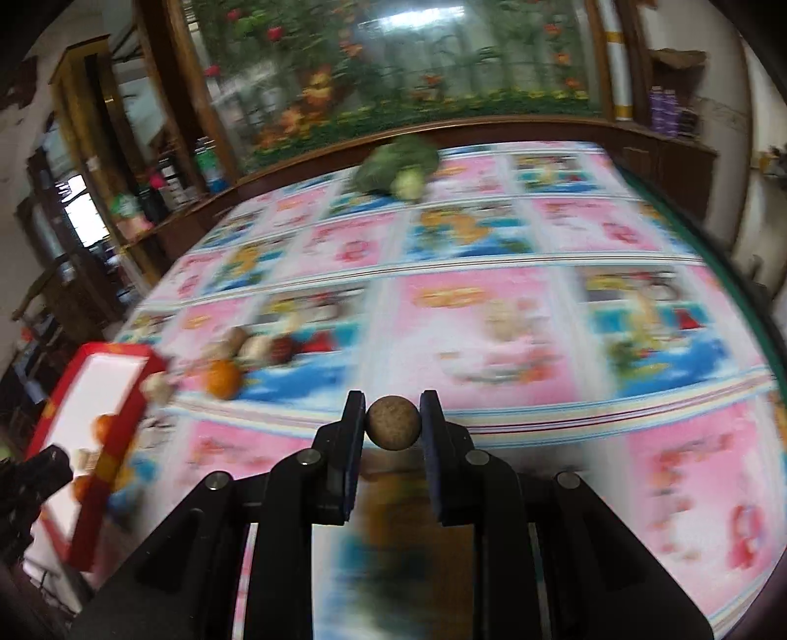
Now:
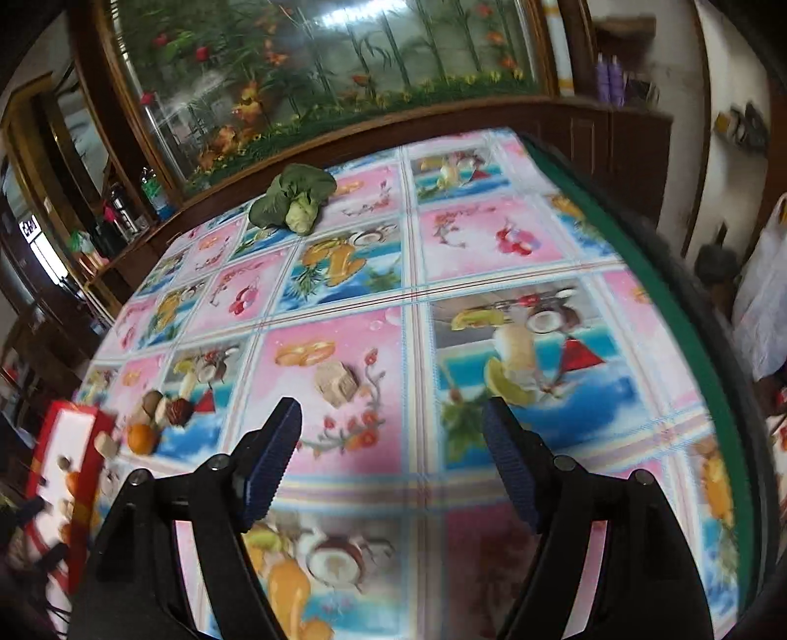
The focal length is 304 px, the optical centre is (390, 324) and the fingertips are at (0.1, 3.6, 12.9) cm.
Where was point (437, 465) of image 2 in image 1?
[606, 394]
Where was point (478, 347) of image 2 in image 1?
[613, 305]
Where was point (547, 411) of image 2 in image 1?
[673, 356]
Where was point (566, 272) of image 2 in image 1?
[664, 261]
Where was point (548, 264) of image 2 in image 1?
[649, 252]
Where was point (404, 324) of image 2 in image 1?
[544, 280]
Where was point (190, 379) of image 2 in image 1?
[293, 318]
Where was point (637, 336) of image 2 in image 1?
[720, 313]
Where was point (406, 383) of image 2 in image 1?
[562, 326]
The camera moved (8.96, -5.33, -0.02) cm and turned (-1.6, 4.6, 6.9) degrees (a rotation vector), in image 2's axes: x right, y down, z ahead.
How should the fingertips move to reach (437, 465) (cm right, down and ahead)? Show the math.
In image 1: (606, 394)
Lens distortion: too large to triangulate
Depth: about 14.8 cm
Right of the camera: about 2.5 cm
Down from the camera: about 7.5 cm
Offset = (right, down, depth) - fingertips = (2.5, 7.5, 14.8) - (0.1, 3.6, 12.9) = (2.4, 3.9, 1.9) cm
Between the fingers? no
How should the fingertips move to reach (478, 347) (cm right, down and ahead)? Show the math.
In image 1: (613, 305)
Lens distortion: too large to triangulate
Depth: about 19.0 cm
Right of the camera: about 5.7 cm
Down from the camera: about 1.5 cm
Offset = (right, down, depth) - fingertips = (5.7, 1.5, 19.0) - (0.1, 3.6, 12.9) = (5.6, -2.1, 6.1) cm
Between the fingers? no
